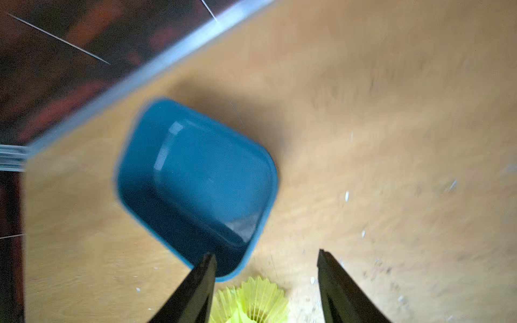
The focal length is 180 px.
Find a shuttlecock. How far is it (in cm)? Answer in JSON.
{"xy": [262, 301], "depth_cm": 24.2}
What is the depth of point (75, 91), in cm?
39.2
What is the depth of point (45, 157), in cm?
43.8
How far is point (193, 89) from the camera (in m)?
0.32
